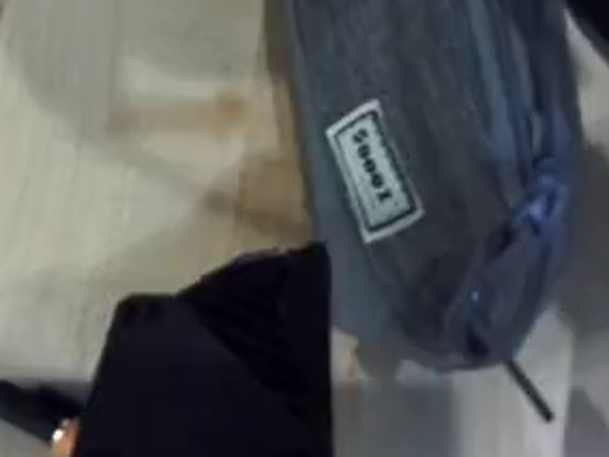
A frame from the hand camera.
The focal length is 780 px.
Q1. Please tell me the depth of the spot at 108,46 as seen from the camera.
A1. I'd say 272 millimeters.

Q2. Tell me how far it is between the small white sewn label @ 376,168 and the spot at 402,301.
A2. They're about 38 millimeters apart.

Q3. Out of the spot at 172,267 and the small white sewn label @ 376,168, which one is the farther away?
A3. The spot at 172,267.

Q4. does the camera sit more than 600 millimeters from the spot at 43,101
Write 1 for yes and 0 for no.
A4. 0

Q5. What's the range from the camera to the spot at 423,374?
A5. Close to 250 millimeters.

